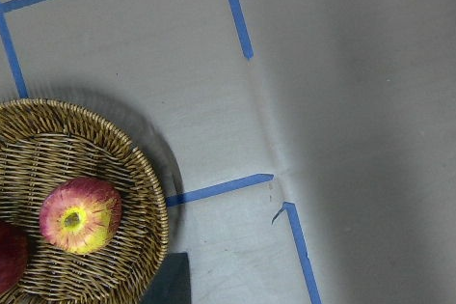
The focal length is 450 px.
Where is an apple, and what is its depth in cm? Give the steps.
Position in the image: (81, 211)
Edges: (63, 249), (98, 179)
Apparent size = √((98 - 63)² + (249 - 179)²) = 78 px
Real size ≈ 6.6 cm
Distance = focal length × real size / apparent size = 450 × 6.6 / 78 = 38.1 cm
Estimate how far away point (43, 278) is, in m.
0.468
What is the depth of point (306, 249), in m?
0.460
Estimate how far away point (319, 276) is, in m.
0.462
